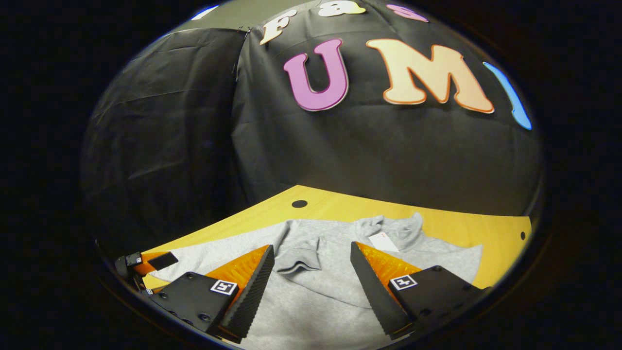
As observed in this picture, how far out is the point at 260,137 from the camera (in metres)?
0.777

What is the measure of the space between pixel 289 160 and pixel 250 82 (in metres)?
0.571

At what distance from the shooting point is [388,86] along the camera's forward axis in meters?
0.332

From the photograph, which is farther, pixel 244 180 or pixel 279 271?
pixel 244 180

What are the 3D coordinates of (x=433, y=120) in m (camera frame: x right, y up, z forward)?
(0.331, 0.183, 0.296)

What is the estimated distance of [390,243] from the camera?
0.868 ft

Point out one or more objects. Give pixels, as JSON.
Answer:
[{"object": "sweatshirt", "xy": [316, 301]}]

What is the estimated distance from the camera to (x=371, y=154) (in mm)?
461

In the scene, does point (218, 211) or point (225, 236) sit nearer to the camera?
point (225, 236)

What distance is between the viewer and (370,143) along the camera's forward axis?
1.477 feet

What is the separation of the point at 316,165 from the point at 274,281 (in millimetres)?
494

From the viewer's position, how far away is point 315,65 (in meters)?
0.428

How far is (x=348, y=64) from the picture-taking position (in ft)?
1.194

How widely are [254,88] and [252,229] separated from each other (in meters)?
0.776

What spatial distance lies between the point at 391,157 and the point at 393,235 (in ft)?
0.848

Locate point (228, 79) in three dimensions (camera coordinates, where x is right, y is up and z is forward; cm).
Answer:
(-52.9, 72.1, 68.1)

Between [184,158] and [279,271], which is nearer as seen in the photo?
[279,271]

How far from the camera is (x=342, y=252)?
271mm
